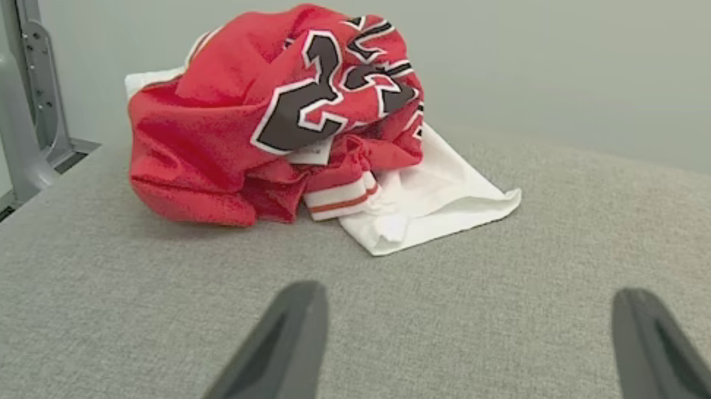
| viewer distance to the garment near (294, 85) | 34.9 centimeters |
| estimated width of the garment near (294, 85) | 15.3 centimeters |
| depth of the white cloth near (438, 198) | 41.3 centimeters |
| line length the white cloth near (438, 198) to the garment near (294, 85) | 10.6 centimeters |
